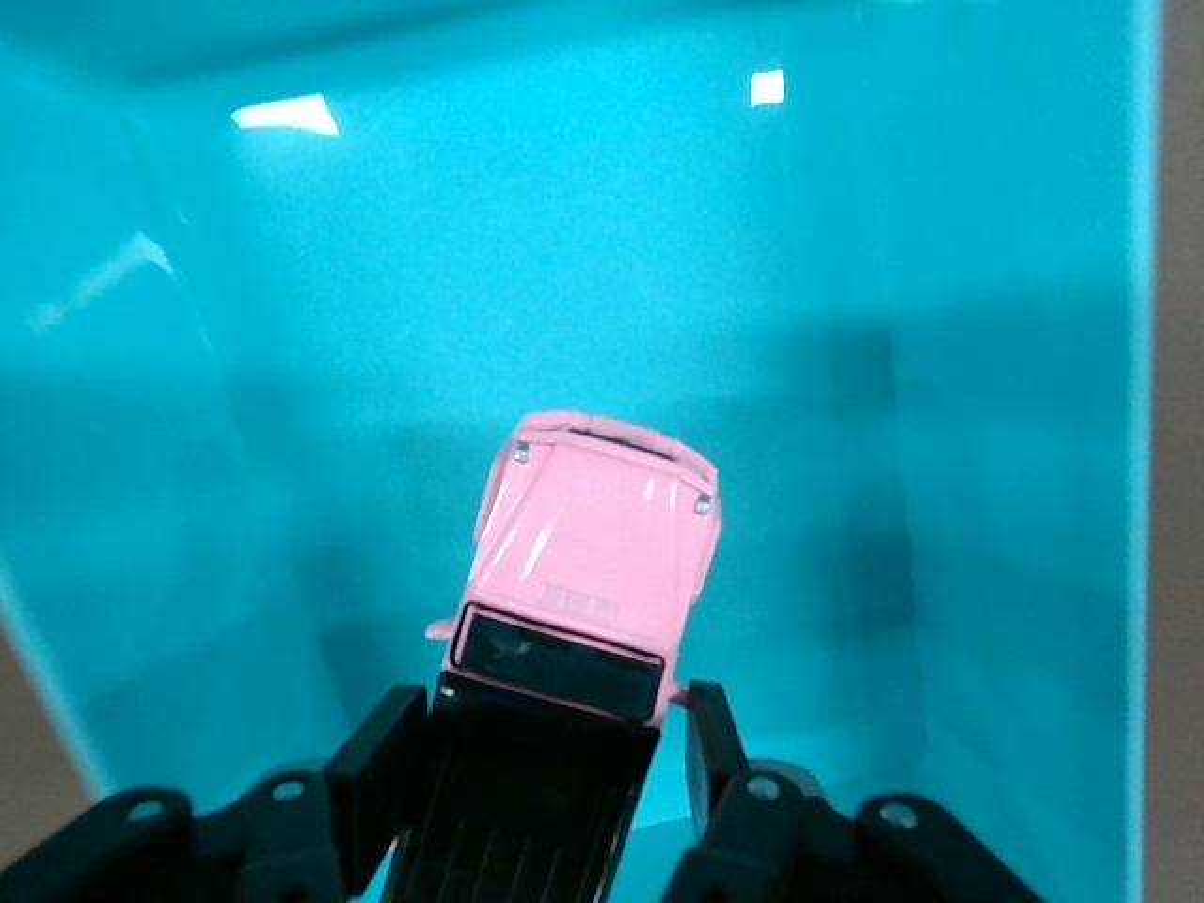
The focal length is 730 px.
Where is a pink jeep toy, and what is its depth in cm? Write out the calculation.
Location: (599, 508)
Edges: (544, 698), (617, 422)
Span in pixels = √((617 − 544)² + (698 − 422)²) = 285 px
True span ≈ 6.5 cm
Depth = focal length × true span / span in pixels = 730 × 6.5 / 285 = 16.6 cm
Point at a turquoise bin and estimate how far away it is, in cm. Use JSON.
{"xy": [821, 239], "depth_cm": 23.8}
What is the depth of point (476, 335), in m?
0.240
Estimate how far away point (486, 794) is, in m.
0.150
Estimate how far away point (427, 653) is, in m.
0.271
